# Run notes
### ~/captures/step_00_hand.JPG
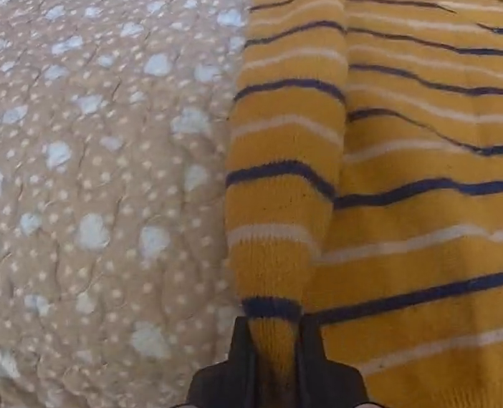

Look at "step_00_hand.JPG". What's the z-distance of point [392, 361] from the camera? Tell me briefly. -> Depth: 12.2cm.
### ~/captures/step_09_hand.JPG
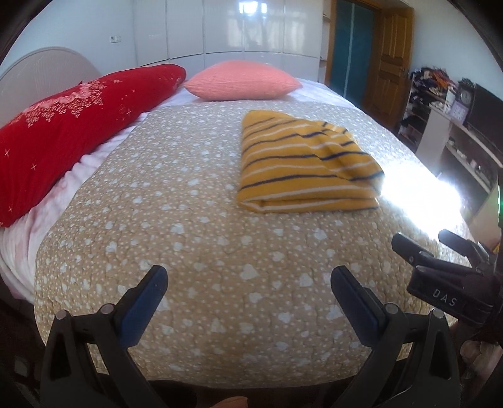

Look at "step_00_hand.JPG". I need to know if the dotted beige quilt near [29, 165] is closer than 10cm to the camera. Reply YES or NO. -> NO
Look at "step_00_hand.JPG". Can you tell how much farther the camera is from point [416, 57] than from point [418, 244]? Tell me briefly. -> It's 6.5cm farther away.
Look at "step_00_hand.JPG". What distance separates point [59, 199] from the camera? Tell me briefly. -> Around 16.5cm.
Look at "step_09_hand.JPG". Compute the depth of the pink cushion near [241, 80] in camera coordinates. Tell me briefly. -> The camera is 55.3cm from the pink cushion near [241, 80].
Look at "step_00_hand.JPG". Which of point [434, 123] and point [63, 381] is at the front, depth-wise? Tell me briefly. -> It's point [63, 381].
